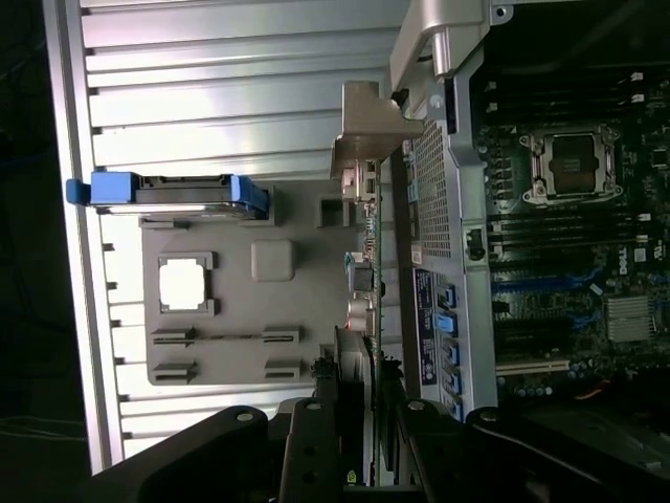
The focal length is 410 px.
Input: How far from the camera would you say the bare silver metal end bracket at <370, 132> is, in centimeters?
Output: Around 12.4 cm.
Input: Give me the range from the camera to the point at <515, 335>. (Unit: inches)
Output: 16.3 in.
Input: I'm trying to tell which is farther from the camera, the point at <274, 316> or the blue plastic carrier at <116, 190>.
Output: Probably the point at <274, 316>.
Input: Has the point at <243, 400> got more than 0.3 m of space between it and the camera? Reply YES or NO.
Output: YES
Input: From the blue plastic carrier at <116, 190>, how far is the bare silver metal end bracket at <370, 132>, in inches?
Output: Roughly 8.1 in.
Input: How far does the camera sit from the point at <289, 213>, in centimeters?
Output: 42.2 cm or so.
